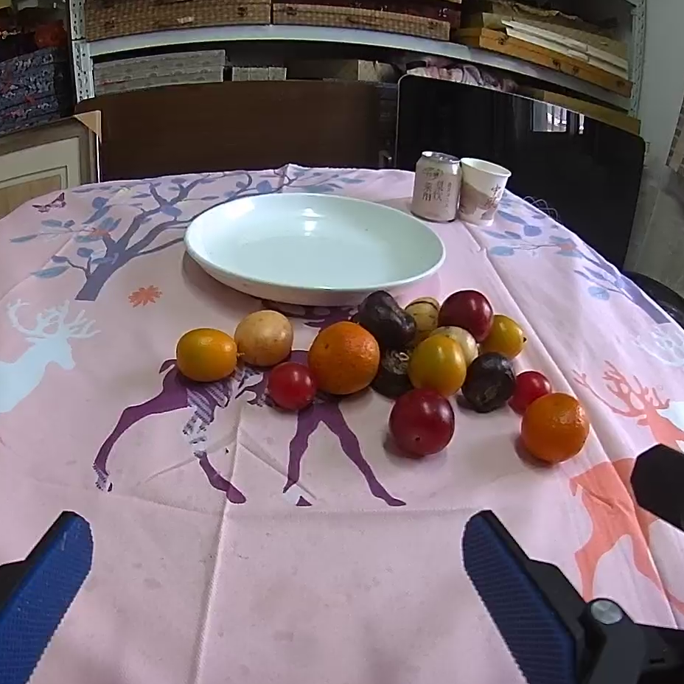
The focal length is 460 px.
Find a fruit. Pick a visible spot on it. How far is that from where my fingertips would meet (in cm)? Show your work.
Where the fingertips would meet: pixel (275, 509), depth: about 13.1 cm
Fruit: pixel (420, 423), depth: about 24.3 cm
Forward = object depth - fingertip depth = 24.3 - 13.1 = 11.2 cm
Right of the fingertips: about 8.0 cm
Down from the fingertips: about -1.7 cm
Total distance = sqrt(forward^2 + right^2 + down^2) = sqrt(11.2^2 + 8.0^2 + (-1.7)^2) = 13.9 cm
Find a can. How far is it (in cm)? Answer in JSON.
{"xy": [436, 186], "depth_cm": 53.1}
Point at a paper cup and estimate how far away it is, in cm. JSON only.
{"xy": [484, 191], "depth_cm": 52.4}
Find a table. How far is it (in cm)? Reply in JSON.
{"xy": [284, 643], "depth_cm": 17.5}
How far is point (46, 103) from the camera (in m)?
1.08
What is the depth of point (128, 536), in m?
0.21
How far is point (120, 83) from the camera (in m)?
1.06
